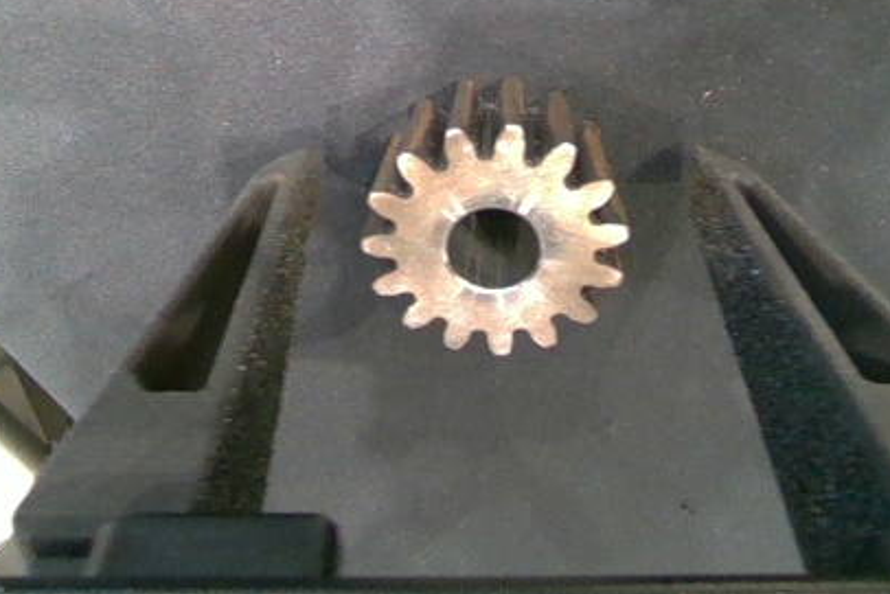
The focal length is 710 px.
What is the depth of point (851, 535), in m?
0.074
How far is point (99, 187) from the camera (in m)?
0.142
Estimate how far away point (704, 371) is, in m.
0.149
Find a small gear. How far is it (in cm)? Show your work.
Location: (535, 237)
Opposite edges: (369, 196), (627, 235)
Apparent size = √((627 − 369)² + (235 − 196)²) = 261 px
Physical size ≈ 3.8 cm
Depth = focal length × physical size ÷ apparent size = 710 × 3.8 ÷ 261 = 10.3 cm
